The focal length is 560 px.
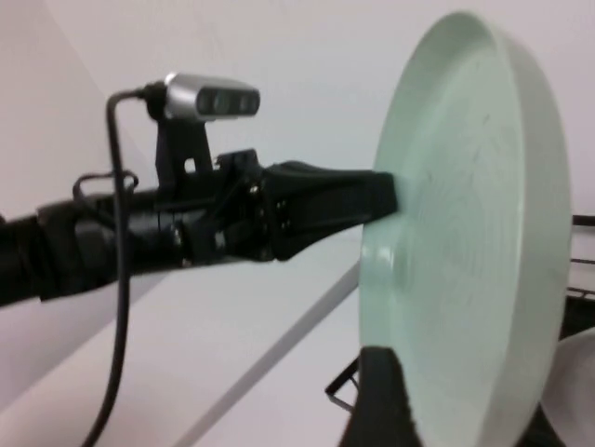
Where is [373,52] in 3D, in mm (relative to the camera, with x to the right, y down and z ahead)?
(97, -205, 650)

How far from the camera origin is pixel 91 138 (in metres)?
1.085

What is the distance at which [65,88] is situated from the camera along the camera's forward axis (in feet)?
3.436

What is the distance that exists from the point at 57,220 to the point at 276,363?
437 mm

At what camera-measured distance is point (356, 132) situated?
0.746 m

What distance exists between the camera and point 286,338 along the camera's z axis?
74.7 cm

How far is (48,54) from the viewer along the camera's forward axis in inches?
40.20

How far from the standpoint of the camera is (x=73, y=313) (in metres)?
1.098

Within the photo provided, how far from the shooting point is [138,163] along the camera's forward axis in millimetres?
1123

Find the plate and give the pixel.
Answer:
(465, 234)

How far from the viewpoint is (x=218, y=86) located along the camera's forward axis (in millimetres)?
337

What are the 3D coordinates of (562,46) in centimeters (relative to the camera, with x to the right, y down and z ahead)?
(23.1, -15.5, 47.7)

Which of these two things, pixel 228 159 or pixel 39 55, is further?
pixel 39 55

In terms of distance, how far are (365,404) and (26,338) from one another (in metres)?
1.092

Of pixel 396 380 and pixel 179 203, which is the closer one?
pixel 396 380

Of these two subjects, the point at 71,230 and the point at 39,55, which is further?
the point at 39,55

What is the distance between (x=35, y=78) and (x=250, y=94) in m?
0.803

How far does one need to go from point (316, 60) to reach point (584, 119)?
1.072 feet
